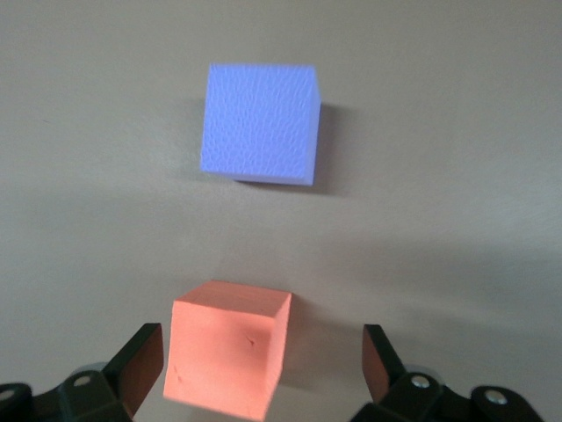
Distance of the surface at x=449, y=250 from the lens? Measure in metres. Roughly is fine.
About 0.23 metres.
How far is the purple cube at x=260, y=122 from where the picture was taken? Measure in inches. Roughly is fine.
7 inches or so.
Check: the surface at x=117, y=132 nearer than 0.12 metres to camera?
no
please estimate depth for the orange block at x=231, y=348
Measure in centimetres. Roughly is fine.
About 19 centimetres from the camera.
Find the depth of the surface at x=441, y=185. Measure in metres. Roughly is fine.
Looks like 0.23 metres.
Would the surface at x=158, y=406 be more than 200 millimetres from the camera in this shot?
yes
